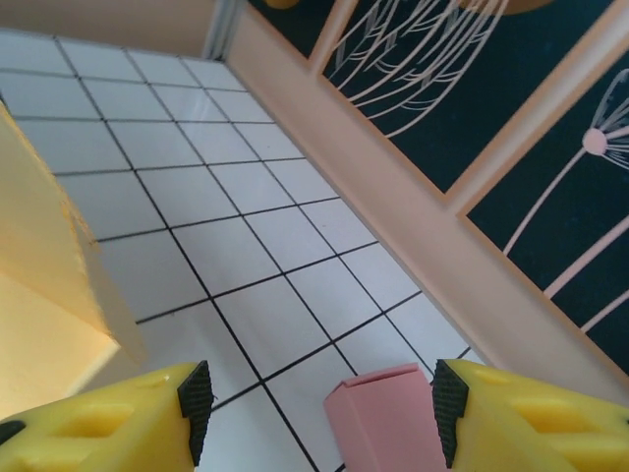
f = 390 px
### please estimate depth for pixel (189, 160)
Depth: 0.533 meters.

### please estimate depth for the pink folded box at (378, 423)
Depth: 0.338 meters.

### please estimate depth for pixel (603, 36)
Depth: 0.409 meters.

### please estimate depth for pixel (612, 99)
Depth: 0.413 meters.

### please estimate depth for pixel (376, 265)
Depth: 0.564 meters.

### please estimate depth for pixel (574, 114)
Depth: 0.438 meters.

